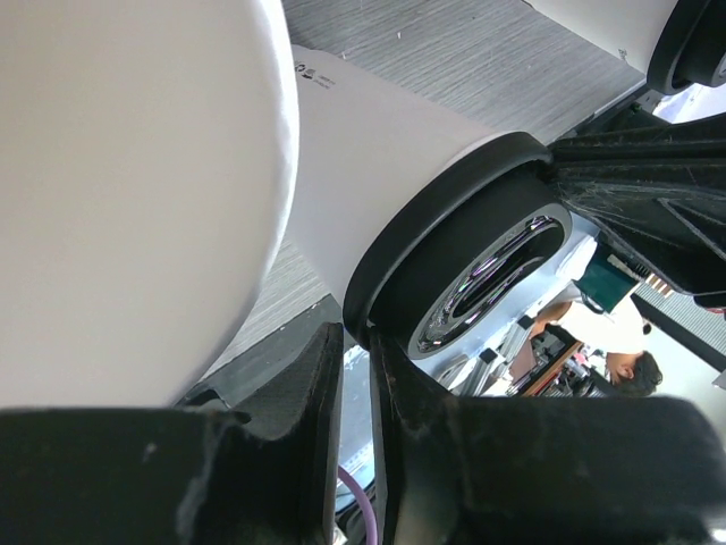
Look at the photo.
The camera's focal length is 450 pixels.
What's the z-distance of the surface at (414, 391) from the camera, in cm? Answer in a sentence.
The distance from the camera to the surface at (414, 391) is 8.7 centimetres.
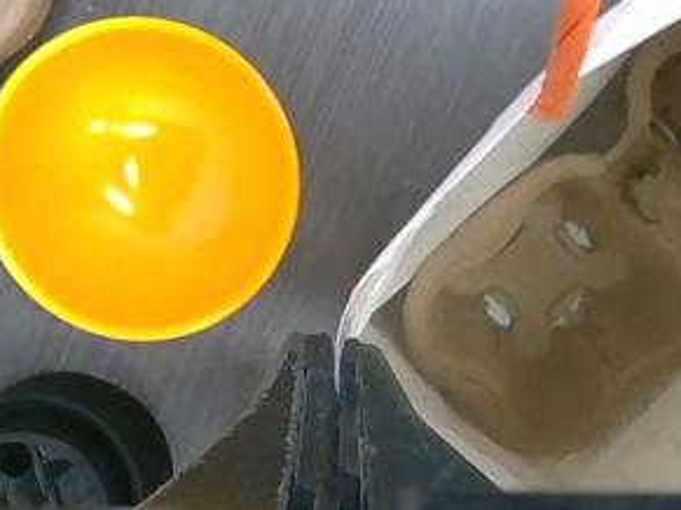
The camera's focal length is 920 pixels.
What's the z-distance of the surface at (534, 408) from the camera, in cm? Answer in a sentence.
The distance from the camera to the surface at (534, 408) is 36.3 centimetres.
